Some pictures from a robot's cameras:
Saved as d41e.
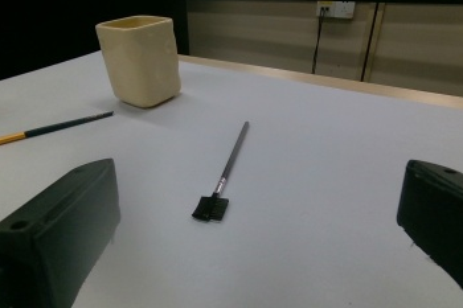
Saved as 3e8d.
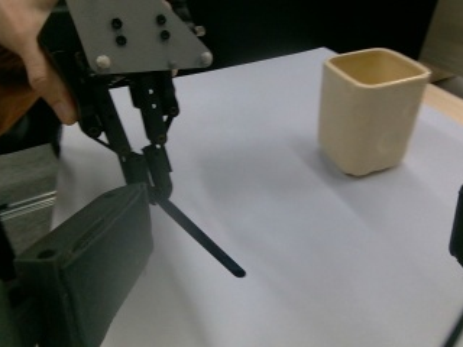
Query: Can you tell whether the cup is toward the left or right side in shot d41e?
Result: left
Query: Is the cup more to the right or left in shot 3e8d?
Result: right
